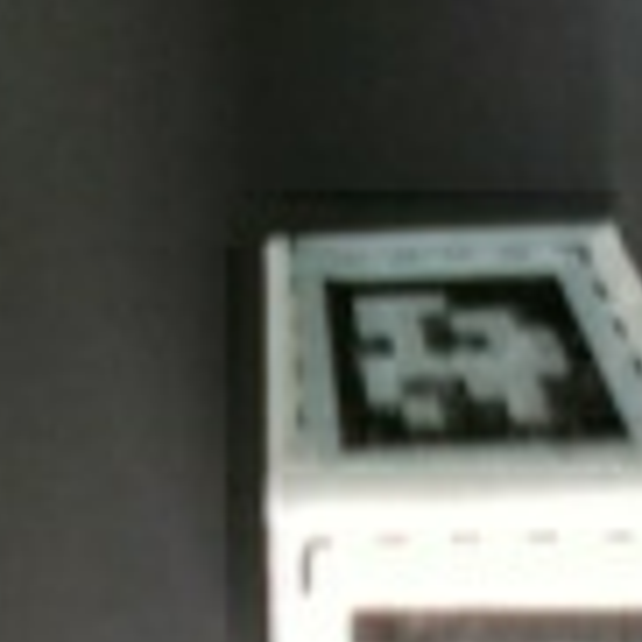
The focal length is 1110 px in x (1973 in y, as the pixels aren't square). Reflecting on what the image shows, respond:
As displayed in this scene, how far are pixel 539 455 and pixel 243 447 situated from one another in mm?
35

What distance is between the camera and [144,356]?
0.330 ft

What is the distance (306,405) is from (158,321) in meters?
0.025

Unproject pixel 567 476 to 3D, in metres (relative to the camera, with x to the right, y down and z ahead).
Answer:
(0.016, 0.006, 0.073)

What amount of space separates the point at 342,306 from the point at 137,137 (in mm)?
21

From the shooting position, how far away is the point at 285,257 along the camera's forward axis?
0.317 ft

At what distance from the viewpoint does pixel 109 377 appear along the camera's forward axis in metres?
0.101

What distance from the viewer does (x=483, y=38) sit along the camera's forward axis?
9.7 centimetres

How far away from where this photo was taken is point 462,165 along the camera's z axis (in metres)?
0.099

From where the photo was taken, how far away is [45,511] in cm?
10.3

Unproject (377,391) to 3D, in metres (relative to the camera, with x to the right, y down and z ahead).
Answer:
(0.004, 0.003, 0.082)

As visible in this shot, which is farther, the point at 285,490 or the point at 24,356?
the point at 24,356

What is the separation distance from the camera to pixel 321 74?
0.097 m

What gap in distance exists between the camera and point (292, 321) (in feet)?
0.292

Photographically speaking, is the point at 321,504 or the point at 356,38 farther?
the point at 356,38

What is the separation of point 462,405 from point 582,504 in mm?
11

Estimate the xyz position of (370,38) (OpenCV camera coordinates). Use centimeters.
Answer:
(0.4, -1.4, 9.7)

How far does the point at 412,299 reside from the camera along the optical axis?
0.092m

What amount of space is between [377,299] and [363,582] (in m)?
0.022

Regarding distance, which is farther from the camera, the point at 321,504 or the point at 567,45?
the point at 567,45

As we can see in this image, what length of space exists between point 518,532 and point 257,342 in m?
0.035
